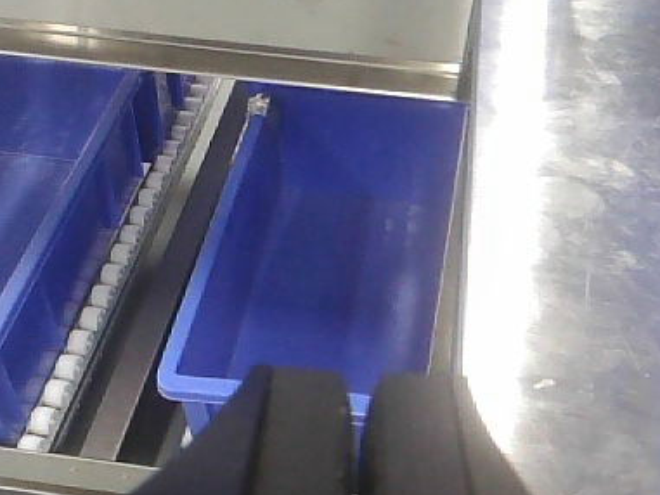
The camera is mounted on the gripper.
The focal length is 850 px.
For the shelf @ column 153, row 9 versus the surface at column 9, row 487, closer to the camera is the shelf @ column 153, row 9.
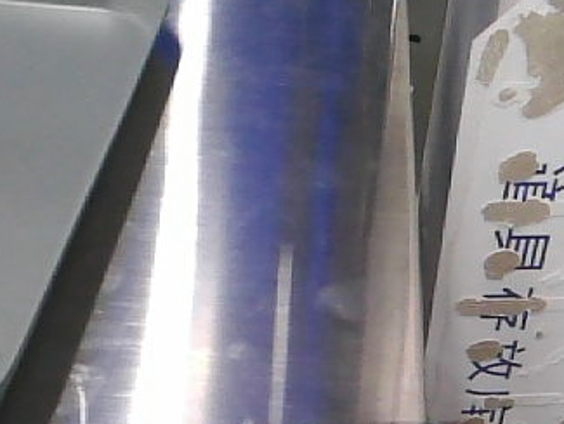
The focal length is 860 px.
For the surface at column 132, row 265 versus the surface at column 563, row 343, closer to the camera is the surface at column 132, row 265.
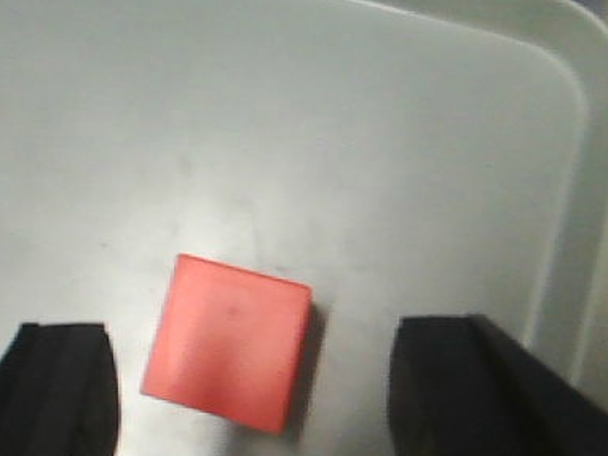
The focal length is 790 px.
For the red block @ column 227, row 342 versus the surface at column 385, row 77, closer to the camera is the red block @ column 227, row 342.
